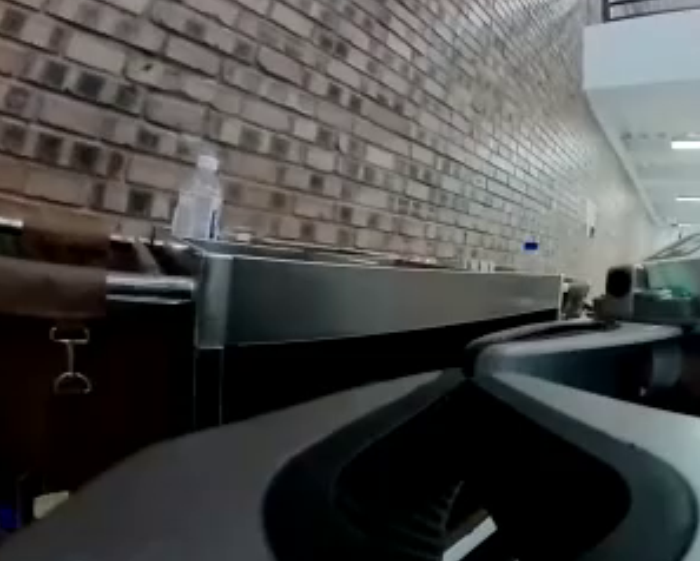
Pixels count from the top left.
Is pixel (x=133, y=239) more than 2 m from where the picture was taken? True or false? -> false
Is pixel (x=583, y=206) more than 3 m from where the picture was taken? True or false? -> false
Is pixel (x=279, y=239) more than 0.5 m from where the picture was taken? True or false? -> true
Is pixel (x=604, y=175) more than 1 m from where the picture was taken? True or false? -> true
Is pixel (x=644, y=97) more than 4 m from where the picture was taken? True or false? -> false
Is pixel (x=576, y=116) more than 4.2 m from where the picture was taken? True or false? -> false
